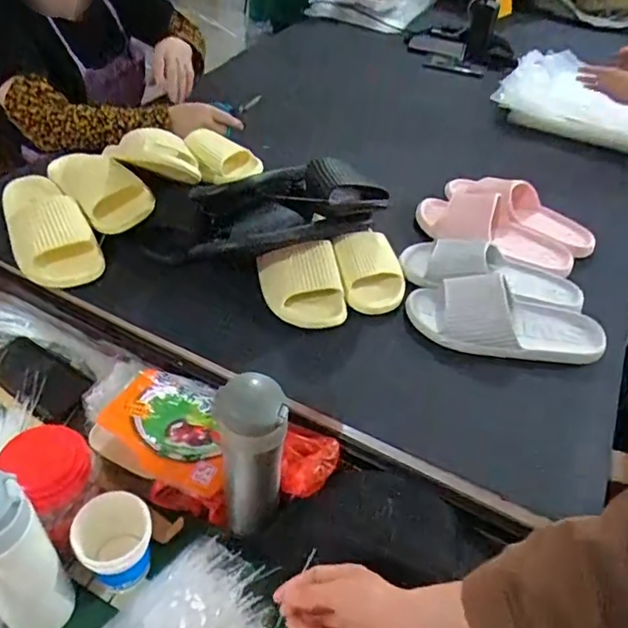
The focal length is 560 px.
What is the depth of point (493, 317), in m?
0.75
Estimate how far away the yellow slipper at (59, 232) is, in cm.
82.6
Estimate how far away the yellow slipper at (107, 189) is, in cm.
86.4
